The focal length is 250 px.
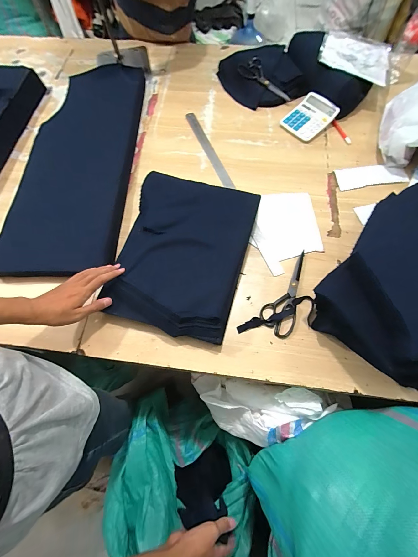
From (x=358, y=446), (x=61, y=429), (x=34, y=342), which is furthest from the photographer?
(x=34, y=342)

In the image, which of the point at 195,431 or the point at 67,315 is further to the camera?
the point at 195,431

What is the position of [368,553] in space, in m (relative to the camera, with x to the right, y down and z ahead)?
(0.228, 0.393, 0.352)

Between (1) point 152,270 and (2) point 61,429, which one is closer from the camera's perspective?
(2) point 61,429

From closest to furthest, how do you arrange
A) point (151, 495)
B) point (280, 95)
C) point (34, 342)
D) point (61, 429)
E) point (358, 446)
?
point (61, 429) < point (358, 446) < point (34, 342) < point (151, 495) < point (280, 95)

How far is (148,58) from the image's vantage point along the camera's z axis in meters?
0.97

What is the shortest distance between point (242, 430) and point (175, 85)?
45.16 inches

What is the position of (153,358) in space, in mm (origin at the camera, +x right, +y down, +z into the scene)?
(-122, 175, 542)

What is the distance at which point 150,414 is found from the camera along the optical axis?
77.8cm

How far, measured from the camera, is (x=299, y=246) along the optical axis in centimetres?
64.5

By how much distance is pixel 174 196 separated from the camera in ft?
2.04

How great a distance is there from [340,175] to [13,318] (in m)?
0.88

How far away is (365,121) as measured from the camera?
826 mm

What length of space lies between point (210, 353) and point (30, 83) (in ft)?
3.36

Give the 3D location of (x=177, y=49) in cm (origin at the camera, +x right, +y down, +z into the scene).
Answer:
(-12.4, -88.8, 95.9)

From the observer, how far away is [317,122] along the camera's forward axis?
2.625 feet

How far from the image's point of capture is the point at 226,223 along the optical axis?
0.60m

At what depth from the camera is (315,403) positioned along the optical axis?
0.55 m

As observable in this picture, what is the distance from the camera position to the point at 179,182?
0.65m

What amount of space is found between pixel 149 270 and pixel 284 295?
1.041 ft

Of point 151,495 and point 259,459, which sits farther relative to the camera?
point 151,495

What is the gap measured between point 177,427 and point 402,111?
4.077 ft

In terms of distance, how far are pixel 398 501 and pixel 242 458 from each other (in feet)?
1.55
